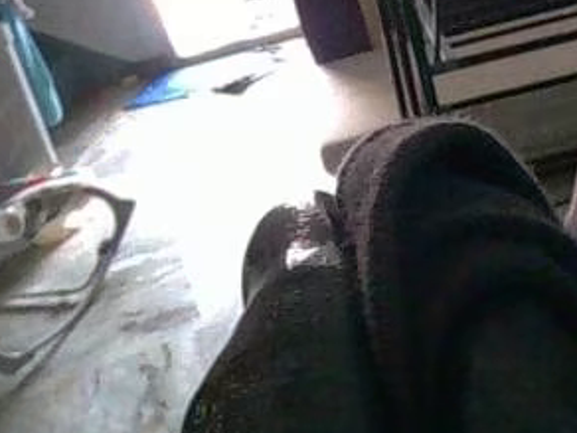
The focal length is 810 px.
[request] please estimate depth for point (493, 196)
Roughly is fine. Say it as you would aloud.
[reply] seven centimetres
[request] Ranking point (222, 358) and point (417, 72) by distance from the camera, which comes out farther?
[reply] point (417, 72)
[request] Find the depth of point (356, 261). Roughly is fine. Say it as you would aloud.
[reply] seven centimetres
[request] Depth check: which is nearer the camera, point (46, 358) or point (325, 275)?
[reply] point (325, 275)
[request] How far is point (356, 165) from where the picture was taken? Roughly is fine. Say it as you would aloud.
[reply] eight centimetres
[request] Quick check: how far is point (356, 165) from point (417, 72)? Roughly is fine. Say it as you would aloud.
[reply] one hundred seventeen centimetres
